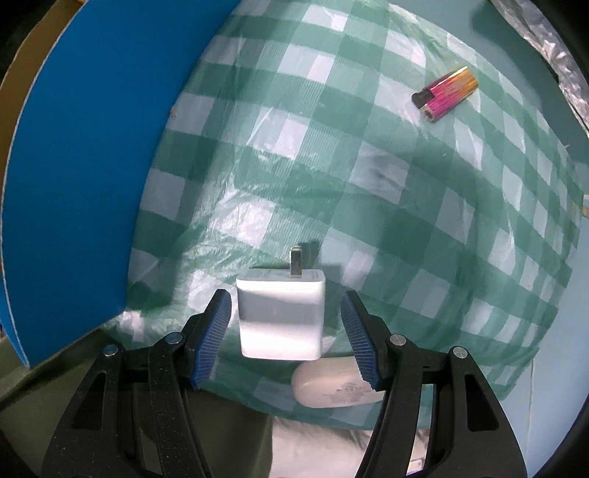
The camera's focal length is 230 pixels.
depth to the pink-gold lighter at (x=445, y=93) (metres) = 0.104
measured distance the pink-gold lighter at (x=445, y=93) to the spot at pixel (x=356, y=264) (metres) = 0.139
the white plug adapter at (x=280, y=316) distance from lens (metres) = 0.112
range to the spot at pixel (x=99, y=261) (metres) = 0.111
the white oval case at (x=332, y=384) z-depth (metres) = 0.116
